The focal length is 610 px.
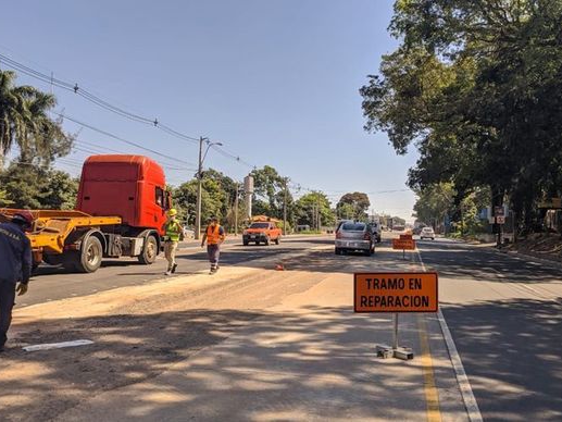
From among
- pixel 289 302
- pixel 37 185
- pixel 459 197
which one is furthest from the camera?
pixel 459 197

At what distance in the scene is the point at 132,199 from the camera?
20462 millimetres

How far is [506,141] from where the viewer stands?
26.8m

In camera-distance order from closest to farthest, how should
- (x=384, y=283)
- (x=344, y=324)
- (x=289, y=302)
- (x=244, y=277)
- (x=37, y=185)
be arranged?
(x=384, y=283)
(x=344, y=324)
(x=289, y=302)
(x=244, y=277)
(x=37, y=185)

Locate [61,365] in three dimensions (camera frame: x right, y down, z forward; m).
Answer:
(-2.50, 1.76, 6.95)

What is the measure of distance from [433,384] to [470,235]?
7702 cm

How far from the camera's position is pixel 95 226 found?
739 inches

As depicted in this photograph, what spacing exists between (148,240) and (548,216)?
52.6 m

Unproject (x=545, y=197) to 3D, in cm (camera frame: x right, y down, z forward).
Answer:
(1968, -101, 4562)

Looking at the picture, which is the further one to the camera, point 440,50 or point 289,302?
point 440,50

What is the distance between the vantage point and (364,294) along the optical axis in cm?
770

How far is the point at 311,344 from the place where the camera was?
8.54 meters

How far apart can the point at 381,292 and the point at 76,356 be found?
3.83 meters

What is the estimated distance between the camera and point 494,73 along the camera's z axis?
27.1m

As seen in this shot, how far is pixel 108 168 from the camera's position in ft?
67.0

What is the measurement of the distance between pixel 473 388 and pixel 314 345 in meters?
2.58

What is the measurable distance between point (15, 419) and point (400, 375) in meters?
3.97

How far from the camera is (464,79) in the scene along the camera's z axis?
34.6 m

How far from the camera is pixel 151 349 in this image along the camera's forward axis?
7973mm

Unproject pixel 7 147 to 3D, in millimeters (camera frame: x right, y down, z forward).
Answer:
(-21903, -5082, 48746)

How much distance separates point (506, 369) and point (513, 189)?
33.9m

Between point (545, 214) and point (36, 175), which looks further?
point (545, 214)

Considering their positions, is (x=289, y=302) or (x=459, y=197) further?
(x=459, y=197)
